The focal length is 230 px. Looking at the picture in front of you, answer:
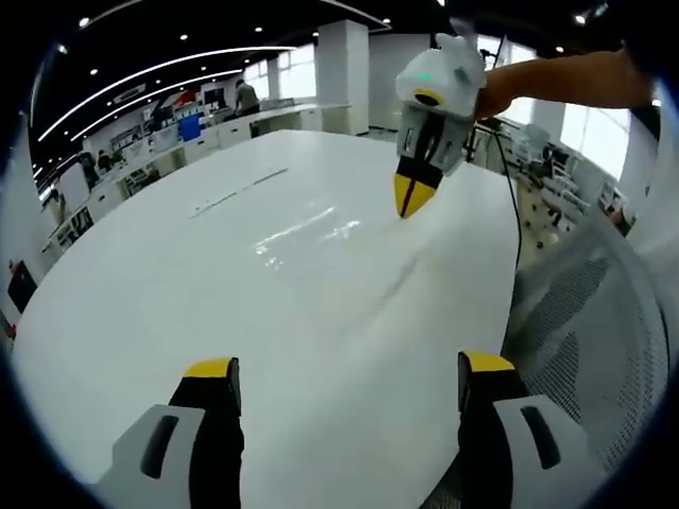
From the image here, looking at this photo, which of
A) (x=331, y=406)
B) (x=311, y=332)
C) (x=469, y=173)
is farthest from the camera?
(x=469, y=173)

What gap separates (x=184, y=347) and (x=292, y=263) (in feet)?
0.60

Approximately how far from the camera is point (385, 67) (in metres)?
3.39

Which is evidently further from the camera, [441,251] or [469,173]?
[469,173]

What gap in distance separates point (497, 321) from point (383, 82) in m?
5.07

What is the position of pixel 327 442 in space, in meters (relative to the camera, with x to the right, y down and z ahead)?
(-0.015, 0.154, 0.137)

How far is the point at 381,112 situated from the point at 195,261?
16.329ft

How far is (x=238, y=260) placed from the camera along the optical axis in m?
0.30

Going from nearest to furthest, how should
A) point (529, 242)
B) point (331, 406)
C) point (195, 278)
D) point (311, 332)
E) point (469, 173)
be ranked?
1. point (331, 406)
2. point (311, 332)
3. point (195, 278)
4. point (469, 173)
5. point (529, 242)

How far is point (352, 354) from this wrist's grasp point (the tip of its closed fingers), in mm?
91

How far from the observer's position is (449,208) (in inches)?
16.05

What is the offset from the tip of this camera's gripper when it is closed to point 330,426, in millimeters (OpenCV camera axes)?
(-10, 94, 25)

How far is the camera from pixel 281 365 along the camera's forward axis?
19.3 cm

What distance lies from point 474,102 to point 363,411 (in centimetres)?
29.0

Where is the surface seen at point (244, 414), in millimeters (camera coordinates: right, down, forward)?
(-92, 144, 151)

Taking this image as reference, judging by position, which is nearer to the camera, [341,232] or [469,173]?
[341,232]

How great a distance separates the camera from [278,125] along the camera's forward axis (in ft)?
9.06

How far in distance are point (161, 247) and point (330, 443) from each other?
43.9 cm

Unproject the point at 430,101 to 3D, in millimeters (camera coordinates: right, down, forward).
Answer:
(72, -133, 150)

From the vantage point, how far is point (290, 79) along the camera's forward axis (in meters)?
4.09

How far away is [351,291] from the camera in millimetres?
262

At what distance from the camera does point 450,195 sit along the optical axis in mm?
450

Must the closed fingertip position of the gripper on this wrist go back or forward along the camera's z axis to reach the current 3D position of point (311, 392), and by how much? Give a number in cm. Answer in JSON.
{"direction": "forward", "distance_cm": 4.9}

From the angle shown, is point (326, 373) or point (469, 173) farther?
point (469, 173)

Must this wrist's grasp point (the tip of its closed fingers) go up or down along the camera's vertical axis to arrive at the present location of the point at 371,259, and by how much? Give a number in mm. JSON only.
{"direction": "up", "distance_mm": 46}

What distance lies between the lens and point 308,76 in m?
3.82
